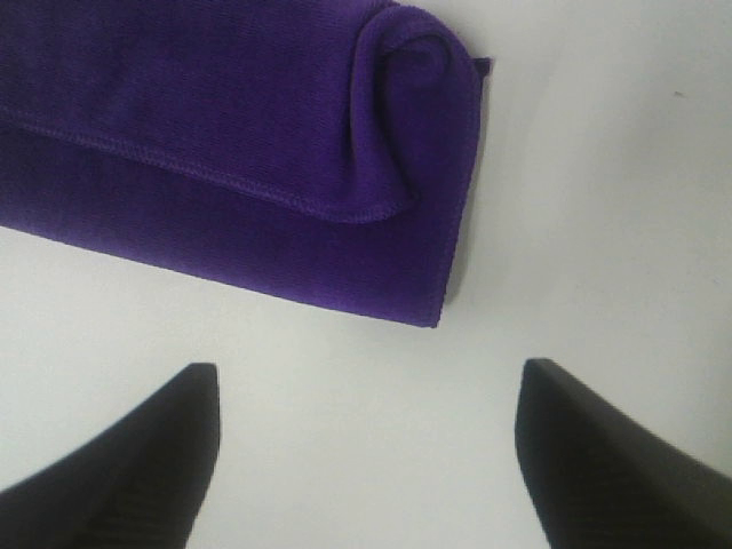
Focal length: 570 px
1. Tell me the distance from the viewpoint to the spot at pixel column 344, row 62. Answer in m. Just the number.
0.214
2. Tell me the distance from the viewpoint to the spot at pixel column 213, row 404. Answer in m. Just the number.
0.121
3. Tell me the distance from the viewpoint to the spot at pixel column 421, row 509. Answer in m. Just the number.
0.251
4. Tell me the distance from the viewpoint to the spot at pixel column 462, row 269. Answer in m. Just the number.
0.235
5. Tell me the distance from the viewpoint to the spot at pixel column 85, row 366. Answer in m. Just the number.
0.256
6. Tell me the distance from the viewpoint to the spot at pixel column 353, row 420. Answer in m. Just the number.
0.249
